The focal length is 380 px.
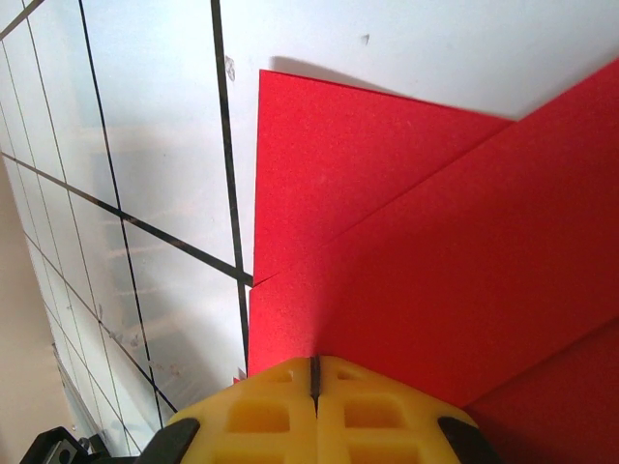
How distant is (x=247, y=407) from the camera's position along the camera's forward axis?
0.070 m

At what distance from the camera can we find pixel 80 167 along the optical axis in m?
0.213

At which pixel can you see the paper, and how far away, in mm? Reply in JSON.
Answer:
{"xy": [416, 251], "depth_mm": 68}

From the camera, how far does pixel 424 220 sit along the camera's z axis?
0.064m

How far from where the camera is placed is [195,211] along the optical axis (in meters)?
0.123

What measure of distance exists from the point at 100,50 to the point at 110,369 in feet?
0.796

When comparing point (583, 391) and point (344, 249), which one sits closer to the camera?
point (583, 391)

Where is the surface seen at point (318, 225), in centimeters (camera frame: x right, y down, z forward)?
(0.2, -0.2, 8.4)

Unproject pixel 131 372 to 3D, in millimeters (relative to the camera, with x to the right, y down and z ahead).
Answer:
(-116, 89, 248)

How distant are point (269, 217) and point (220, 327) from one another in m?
0.056

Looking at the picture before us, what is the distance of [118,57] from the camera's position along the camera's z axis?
0.138 metres

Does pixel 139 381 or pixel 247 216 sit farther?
pixel 139 381

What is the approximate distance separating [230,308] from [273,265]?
1.31 inches

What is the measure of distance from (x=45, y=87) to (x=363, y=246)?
0.243 m

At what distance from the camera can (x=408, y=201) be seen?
6.5 centimetres

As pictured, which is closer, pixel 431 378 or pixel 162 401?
pixel 431 378

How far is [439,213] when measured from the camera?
6.2cm

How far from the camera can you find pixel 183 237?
0.444 ft
